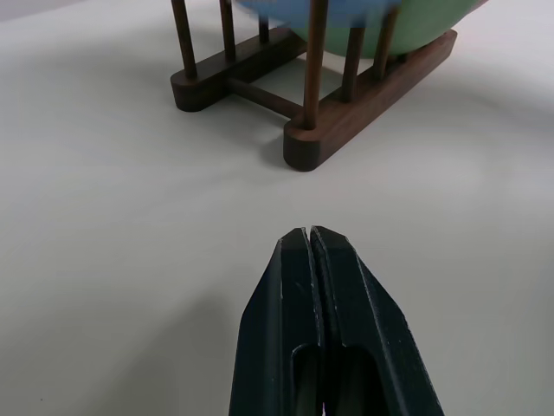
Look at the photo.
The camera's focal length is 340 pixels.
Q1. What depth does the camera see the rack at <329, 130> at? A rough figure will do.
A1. 0.16 m

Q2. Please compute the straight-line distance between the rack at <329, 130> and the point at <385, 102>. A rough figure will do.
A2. 0.06 m

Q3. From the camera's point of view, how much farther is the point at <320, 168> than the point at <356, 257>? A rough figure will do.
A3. 0.10 m

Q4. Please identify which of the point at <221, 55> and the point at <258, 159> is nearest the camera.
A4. the point at <258, 159>

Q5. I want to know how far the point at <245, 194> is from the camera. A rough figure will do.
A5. 0.16 m

